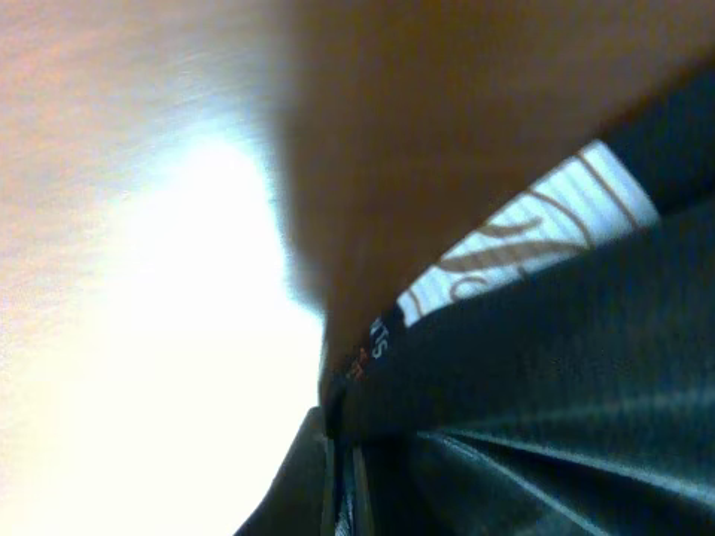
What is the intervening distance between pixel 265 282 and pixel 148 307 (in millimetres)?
24

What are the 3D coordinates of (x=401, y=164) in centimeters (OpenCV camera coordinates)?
(0.7, -1.6, 7.3)

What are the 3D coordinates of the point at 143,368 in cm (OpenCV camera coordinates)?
(-4.4, 2.0, 9.7)

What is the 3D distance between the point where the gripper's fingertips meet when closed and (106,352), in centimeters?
5.1

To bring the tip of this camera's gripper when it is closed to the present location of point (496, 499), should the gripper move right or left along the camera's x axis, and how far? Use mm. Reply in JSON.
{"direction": "right", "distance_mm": 33}

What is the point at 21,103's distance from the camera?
72 millimetres

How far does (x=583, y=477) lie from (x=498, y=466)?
0.057 ft

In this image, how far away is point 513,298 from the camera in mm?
89

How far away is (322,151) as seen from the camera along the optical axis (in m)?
0.072

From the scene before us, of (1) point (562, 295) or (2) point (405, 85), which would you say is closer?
(2) point (405, 85)

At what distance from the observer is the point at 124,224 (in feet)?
0.265

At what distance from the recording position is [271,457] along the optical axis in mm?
107

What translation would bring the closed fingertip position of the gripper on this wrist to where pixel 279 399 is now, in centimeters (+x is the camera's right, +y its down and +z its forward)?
(-1.2, -0.8, 0.3)

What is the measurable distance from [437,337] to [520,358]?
1.6cm

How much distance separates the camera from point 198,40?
6.5 centimetres

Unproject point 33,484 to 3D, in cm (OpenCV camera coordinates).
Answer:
(-8.4, 5.6, 12.2)

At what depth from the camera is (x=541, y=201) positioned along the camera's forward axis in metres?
0.080

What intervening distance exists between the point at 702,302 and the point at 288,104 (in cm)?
7.6

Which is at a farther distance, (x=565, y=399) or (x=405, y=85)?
(x=565, y=399)

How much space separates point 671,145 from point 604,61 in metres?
0.019

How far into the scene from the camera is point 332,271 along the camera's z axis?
83mm

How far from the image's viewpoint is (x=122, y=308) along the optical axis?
9.0 cm

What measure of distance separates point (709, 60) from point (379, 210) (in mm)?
51

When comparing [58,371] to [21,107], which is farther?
[58,371]

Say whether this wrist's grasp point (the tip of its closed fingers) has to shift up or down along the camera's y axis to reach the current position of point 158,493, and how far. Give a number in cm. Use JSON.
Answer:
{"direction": "down", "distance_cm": 2.1}
